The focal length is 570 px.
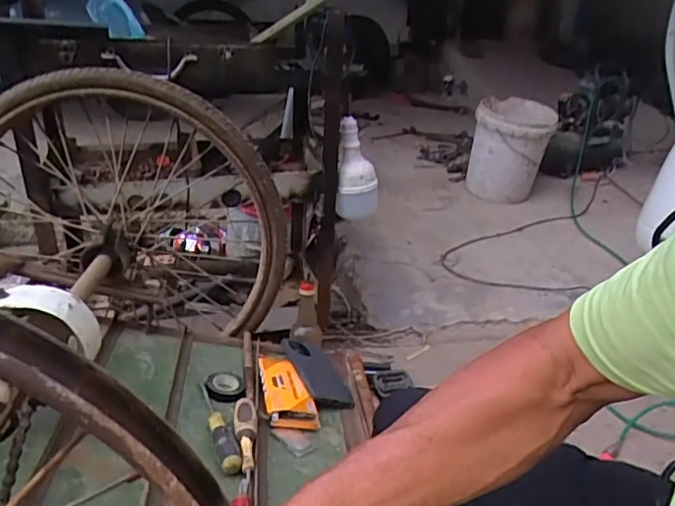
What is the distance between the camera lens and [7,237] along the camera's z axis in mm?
2170

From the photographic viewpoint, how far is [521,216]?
8.640ft

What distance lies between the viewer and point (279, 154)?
1.68 m

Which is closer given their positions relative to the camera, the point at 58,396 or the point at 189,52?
the point at 58,396

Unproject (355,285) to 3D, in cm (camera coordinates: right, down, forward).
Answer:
(6.1, 11.0, 191.5)

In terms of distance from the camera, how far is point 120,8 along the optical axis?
1140 mm

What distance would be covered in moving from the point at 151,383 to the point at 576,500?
2.005 feet

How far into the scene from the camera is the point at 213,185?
131.1 centimetres

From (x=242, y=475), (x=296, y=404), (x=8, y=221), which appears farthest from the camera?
(x=8, y=221)

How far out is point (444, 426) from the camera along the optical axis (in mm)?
424

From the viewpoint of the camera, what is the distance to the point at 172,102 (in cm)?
93.3

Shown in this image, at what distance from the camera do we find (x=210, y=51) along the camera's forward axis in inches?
48.20

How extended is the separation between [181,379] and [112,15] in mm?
765

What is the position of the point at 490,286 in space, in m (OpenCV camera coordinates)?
(0.538, 0.119, 2.020)

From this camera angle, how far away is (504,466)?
0.43 metres

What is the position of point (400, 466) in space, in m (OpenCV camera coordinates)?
(0.046, 0.154, 0.416)

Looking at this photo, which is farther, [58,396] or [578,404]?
[578,404]

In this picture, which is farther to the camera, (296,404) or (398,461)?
(296,404)

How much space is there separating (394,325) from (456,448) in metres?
1.36

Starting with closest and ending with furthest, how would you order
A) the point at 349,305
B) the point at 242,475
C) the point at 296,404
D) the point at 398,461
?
the point at 398,461
the point at 242,475
the point at 296,404
the point at 349,305

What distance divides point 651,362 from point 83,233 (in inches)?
36.19

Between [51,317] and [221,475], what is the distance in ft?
0.92

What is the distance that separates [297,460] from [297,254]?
1098mm
